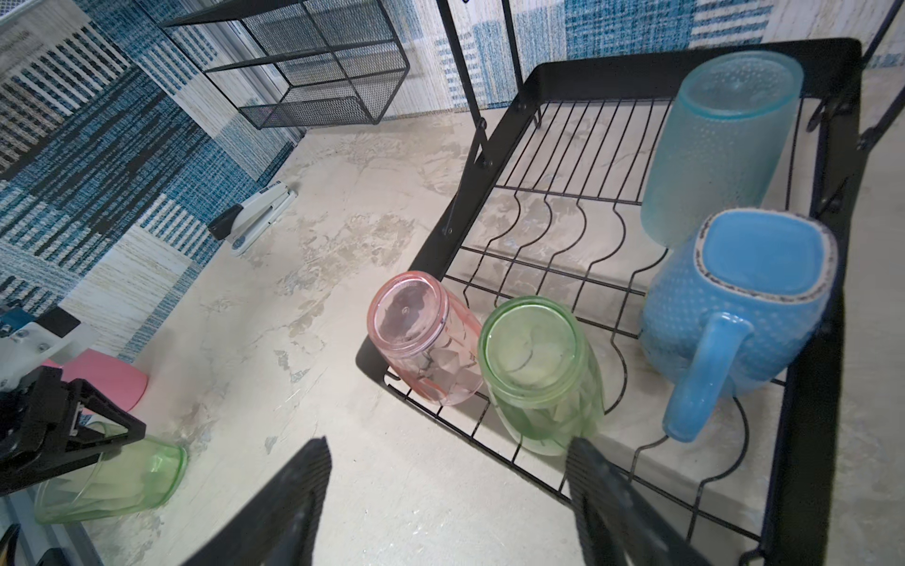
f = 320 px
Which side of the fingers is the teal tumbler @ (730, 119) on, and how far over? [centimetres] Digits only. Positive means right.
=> 17
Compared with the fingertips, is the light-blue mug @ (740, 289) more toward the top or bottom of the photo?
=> top
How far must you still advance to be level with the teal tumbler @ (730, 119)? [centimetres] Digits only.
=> 15
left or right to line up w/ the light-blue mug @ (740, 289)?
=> right
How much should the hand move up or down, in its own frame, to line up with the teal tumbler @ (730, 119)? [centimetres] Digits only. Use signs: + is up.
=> 8
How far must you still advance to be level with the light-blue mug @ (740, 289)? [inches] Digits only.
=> 3
